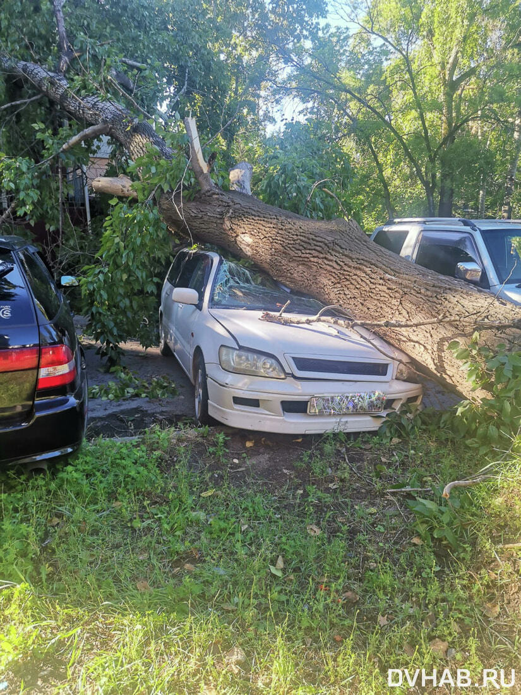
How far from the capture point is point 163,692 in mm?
2043

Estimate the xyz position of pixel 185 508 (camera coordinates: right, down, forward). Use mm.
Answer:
(-491, 1062, 3252)

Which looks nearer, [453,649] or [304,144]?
[453,649]

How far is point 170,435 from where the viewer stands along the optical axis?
13.7ft

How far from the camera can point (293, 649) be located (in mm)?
2260

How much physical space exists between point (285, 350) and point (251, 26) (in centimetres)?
2311

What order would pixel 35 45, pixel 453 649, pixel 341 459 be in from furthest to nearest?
pixel 35 45 → pixel 341 459 → pixel 453 649

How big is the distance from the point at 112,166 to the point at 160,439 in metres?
5.88

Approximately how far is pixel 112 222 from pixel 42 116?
13.2 feet

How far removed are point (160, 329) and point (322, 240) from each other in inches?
115

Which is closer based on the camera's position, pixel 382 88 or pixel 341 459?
pixel 341 459

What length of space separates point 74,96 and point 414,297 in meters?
5.88

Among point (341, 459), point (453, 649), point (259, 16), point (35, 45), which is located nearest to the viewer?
point (453, 649)

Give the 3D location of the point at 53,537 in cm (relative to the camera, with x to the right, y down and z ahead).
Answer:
(-123, 113, 294)

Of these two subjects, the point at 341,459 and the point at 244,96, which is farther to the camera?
the point at 244,96

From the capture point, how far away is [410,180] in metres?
17.0

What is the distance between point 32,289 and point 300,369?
2035 mm

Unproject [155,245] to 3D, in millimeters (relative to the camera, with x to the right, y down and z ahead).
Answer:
(-1292, -1249, 6051)

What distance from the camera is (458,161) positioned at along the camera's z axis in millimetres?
13344

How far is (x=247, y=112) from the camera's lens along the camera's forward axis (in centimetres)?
1595

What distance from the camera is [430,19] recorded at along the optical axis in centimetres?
1366

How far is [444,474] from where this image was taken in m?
3.60

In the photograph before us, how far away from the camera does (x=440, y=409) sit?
4590 millimetres
